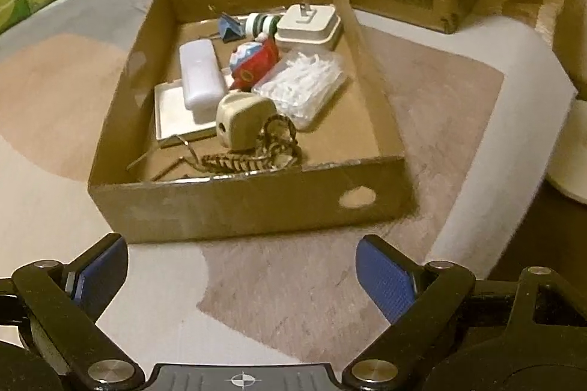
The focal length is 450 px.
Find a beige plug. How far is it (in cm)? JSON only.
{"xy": [241, 121], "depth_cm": 35.8}
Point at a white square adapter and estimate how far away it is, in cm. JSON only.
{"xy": [307, 26], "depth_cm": 46.1}
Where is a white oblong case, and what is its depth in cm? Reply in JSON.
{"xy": [200, 79], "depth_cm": 42.1}
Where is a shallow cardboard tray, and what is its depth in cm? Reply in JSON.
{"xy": [244, 205], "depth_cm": 29.6}
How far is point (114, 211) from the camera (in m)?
0.307
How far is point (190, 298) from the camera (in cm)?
29.1
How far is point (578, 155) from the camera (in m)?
0.802
